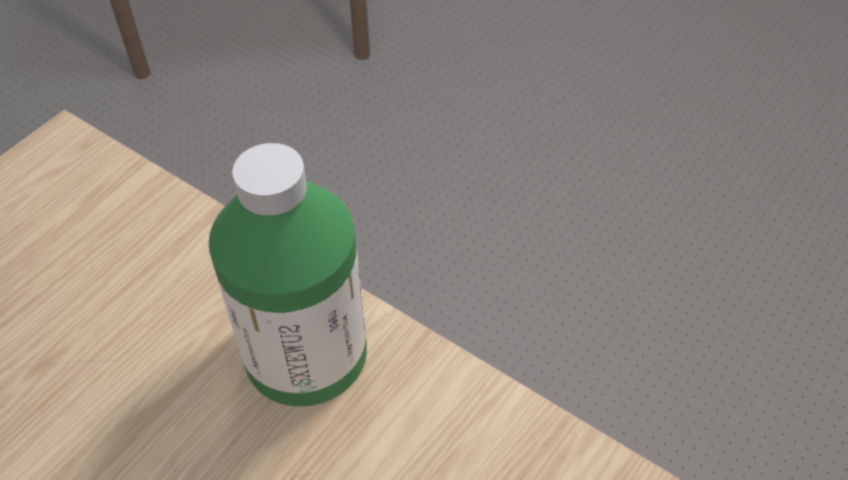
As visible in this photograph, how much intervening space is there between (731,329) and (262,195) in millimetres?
1021

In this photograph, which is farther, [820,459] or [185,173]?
[185,173]

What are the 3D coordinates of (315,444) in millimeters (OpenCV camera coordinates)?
(-56, 105, 478)

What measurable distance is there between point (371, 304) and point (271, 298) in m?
0.124

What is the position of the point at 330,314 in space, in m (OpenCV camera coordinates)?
(-0.044, 0.035, 0.438)

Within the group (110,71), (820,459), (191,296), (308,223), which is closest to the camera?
(308,223)

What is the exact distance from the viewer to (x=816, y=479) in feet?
3.734

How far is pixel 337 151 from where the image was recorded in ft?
4.891

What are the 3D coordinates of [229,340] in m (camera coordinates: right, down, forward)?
(-0.108, 0.056, 0.517)

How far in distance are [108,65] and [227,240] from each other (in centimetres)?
133.1

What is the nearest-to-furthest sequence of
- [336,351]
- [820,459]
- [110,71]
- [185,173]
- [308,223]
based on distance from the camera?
[308,223], [336,351], [820,459], [185,173], [110,71]

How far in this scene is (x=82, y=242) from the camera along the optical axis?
56.2 cm

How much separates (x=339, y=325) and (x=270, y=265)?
5.8cm

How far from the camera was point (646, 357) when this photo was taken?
124.8cm

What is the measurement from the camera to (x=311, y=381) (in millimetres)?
473

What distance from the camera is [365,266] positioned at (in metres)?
1.347

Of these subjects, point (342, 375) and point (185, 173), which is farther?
point (185, 173)

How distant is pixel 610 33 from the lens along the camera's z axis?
1666 millimetres

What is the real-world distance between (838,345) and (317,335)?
1.020m

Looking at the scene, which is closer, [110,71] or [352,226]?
[352,226]

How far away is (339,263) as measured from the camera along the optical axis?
0.420 m

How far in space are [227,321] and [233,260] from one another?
0.121 m

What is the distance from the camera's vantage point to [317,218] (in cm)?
41.3
